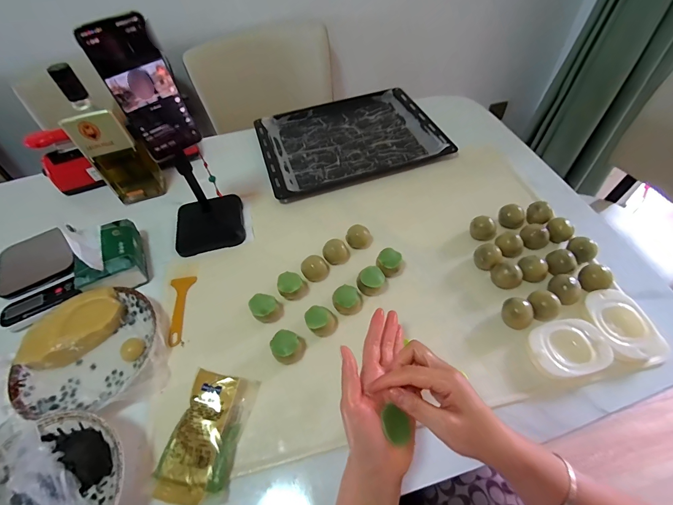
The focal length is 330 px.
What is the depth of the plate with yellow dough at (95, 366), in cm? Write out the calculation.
Edges: (15, 412), (154, 310)
True size across the view ≈ 25.5 cm
Apparent size = sqrt((154 - 15)^2 + (412 - 310)^2) = 172 px
Distance from the camera = focal length * true size / apparent size = 330 * 25.5 / 172 = 48.9 cm
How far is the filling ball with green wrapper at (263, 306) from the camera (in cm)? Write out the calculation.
Edges: (248, 307), (283, 307)
True size across the view ≈ 5.2 cm
Apparent size = 283 - 248 = 35 px
Distance from the camera = focal length * true size / apparent size = 330 * 5.2 / 35 = 49.0 cm
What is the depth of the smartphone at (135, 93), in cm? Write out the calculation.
Edges: (95, 20), (172, 156)
True size across the view ≈ 20.2 cm
Apparent size = sqrt((172 - 95)^2 + (156 - 20)^2) = 156 px
Distance from the camera = focal length * true size / apparent size = 330 * 20.2 / 156 = 42.7 cm
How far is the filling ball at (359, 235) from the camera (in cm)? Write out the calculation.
Edges: (345, 237), (372, 237)
True size across the view ≈ 4.9 cm
Apparent size = 372 - 345 = 27 px
Distance from the camera = focal length * true size / apparent size = 330 * 4.9 / 27 = 59.9 cm
